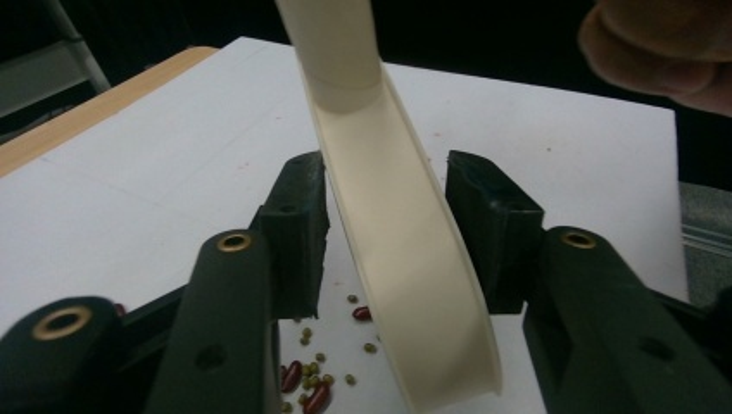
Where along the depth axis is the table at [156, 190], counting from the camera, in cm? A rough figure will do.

30

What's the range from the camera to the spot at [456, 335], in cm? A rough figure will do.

8

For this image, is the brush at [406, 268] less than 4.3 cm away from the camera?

no

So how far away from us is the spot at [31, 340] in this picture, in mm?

55

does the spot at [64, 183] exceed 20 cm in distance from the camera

yes

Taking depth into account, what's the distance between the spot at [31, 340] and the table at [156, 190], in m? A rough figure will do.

0.27

